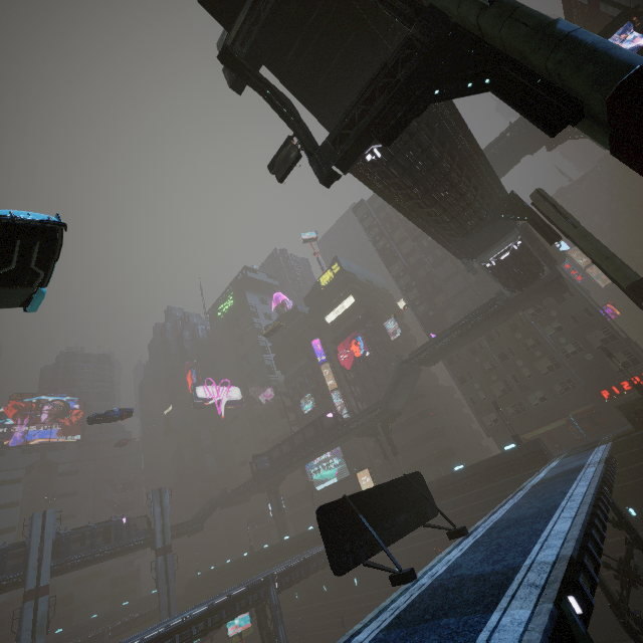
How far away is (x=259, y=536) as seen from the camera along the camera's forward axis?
74.0 meters

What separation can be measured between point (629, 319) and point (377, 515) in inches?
3418

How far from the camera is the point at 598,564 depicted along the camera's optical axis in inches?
386

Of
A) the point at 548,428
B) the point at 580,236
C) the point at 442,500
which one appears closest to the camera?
the point at 580,236

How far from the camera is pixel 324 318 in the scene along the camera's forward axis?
65125 millimetres

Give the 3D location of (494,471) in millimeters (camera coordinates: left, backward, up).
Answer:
(-18109, -33594, -15695)

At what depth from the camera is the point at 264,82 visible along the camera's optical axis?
45.8 ft

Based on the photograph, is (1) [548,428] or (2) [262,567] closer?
(1) [548,428]

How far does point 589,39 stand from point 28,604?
199 feet

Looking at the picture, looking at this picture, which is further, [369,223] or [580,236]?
[369,223]

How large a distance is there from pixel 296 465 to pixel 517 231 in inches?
1779

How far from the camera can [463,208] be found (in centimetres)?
2120

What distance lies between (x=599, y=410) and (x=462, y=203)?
31121mm

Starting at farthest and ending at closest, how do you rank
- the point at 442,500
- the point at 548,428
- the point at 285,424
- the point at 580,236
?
the point at 285,424 > the point at 548,428 > the point at 442,500 > the point at 580,236

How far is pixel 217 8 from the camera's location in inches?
520

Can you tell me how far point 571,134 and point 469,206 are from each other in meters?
26.1

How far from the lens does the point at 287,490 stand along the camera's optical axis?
70.3 m

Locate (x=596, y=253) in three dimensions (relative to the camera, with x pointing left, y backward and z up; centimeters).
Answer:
(-1561, -1827, 385)

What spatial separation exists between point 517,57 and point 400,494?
15.8 m

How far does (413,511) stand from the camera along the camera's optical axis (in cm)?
1427

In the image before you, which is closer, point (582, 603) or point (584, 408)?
point (582, 603)

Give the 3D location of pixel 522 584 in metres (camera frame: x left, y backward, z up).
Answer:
(-4.17, -6.66, -5.44)

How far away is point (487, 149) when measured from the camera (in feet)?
119
